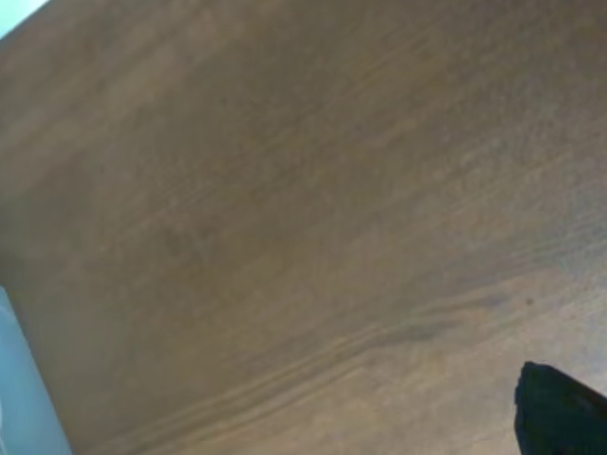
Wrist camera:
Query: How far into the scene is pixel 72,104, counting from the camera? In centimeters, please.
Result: Roughly 50.0 centimeters.
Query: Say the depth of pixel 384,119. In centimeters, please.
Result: Around 44.1 centimeters.
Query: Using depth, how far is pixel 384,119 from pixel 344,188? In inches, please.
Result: It's about 2.3 inches.
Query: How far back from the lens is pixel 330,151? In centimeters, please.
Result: It's roughly 44.8 centimeters from the lens.
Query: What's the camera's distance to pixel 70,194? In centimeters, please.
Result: Its depth is about 49.5 centimeters.
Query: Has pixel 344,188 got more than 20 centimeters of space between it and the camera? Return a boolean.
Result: True
